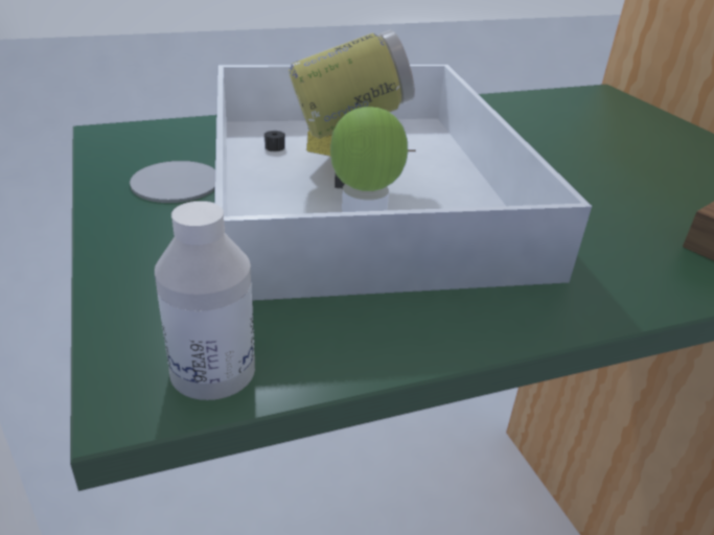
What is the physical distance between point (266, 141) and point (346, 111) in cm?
15.6

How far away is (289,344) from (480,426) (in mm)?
1193

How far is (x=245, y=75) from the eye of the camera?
796 mm

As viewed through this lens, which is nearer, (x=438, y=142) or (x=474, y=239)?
(x=474, y=239)

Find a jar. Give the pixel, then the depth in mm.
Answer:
(352,79), 615 mm

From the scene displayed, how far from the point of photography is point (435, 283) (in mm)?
531

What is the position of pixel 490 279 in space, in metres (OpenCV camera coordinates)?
(0.114, 0.010, 0.539)

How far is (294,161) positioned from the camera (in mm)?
732

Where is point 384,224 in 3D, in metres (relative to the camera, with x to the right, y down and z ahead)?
(0.021, -0.034, 0.490)

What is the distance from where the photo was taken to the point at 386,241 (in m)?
0.50

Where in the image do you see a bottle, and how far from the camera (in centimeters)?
(205, 305), 37.1 centimeters

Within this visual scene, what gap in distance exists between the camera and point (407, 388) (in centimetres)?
43.7

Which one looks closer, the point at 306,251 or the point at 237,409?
the point at 237,409

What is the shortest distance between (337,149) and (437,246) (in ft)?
0.48

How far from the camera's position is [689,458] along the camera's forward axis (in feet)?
3.33

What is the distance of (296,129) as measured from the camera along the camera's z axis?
0.82 meters

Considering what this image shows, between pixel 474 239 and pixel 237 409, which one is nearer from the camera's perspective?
pixel 237 409

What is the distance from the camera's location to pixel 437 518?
1331 millimetres

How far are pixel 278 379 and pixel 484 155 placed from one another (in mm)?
402

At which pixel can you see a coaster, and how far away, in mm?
[174,182], 668 mm
